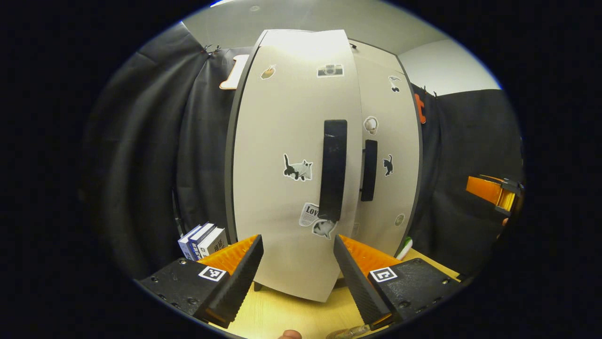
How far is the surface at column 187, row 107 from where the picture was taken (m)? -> 0.532 meters.
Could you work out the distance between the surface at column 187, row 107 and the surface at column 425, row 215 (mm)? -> 1702 millimeters.
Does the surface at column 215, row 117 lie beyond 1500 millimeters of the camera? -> No.
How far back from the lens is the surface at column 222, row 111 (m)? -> 0.611 meters.
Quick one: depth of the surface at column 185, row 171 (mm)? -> 562 millimeters.
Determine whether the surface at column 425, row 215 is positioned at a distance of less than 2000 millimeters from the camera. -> Yes.
